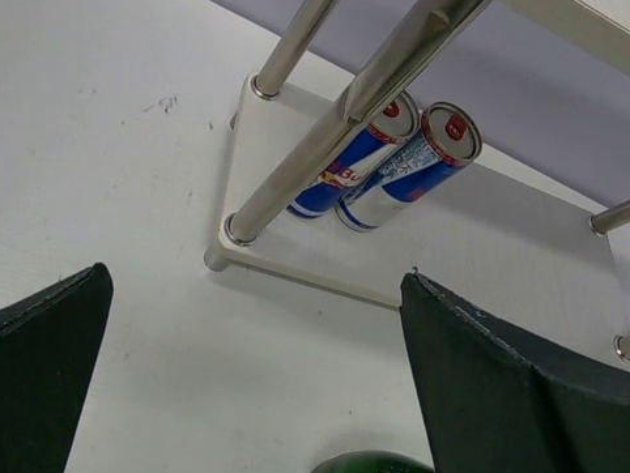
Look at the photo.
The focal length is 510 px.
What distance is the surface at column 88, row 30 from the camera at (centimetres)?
roughly 48.9 cm
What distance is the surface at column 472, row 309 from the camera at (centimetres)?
roughly 11.7 cm
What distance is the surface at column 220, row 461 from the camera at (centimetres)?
roughly 39.9 cm
